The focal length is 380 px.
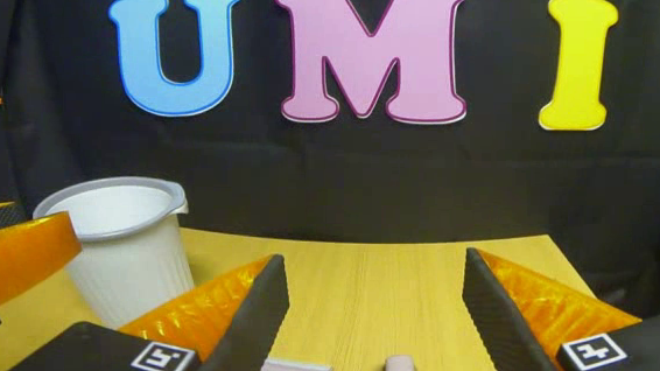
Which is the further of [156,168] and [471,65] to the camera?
[156,168]

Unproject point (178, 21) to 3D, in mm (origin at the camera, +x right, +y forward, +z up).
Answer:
(-238, 484, 268)

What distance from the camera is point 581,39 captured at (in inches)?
15.78

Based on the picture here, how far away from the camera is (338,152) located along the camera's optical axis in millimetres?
539

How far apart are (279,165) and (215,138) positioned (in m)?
0.113

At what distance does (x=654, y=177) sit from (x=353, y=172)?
0.536 metres

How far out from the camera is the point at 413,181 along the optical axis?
544mm

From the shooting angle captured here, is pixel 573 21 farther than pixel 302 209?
No

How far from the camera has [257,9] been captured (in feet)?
1.499

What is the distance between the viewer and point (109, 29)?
504 millimetres

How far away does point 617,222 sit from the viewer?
20.91 inches

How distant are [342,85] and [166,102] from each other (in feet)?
0.954

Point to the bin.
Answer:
[120,249]

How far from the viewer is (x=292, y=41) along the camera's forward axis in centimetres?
47.0

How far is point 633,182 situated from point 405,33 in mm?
488

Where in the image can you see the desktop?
[374,301]

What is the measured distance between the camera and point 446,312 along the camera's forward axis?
1.502 ft

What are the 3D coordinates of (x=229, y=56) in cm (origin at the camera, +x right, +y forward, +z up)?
(-15.0, 49.7, 20.4)
